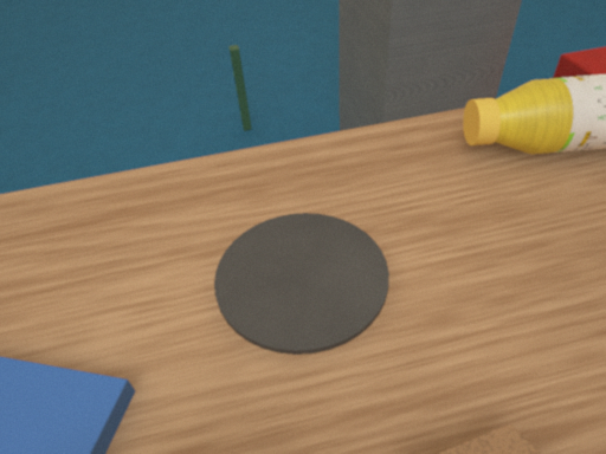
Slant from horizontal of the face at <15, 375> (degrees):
0
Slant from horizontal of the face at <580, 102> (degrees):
39
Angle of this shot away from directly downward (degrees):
45
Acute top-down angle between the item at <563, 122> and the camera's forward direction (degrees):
90
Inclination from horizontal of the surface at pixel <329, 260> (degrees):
0
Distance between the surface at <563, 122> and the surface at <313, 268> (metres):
0.18
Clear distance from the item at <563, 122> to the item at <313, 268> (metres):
0.10
